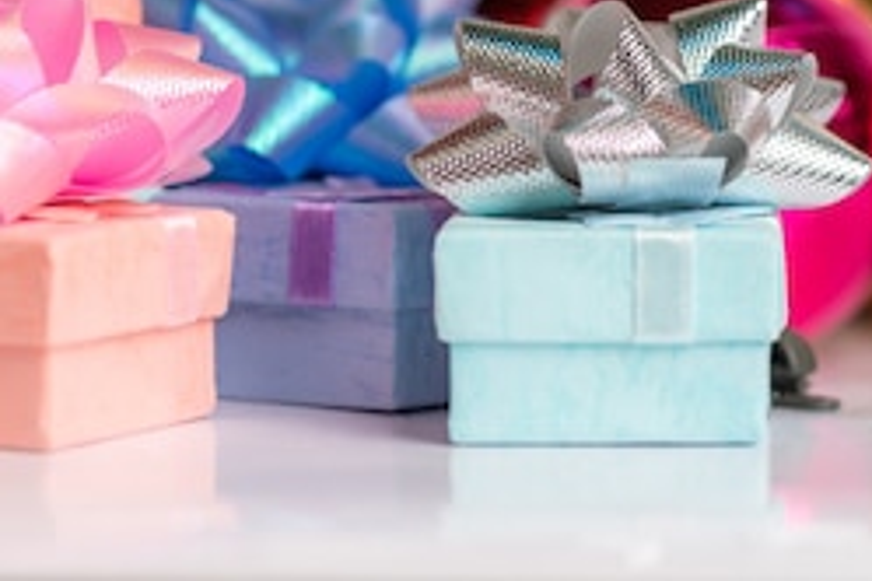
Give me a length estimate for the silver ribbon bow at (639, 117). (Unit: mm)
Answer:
56 mm
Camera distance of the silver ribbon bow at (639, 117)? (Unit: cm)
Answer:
67.5 cm
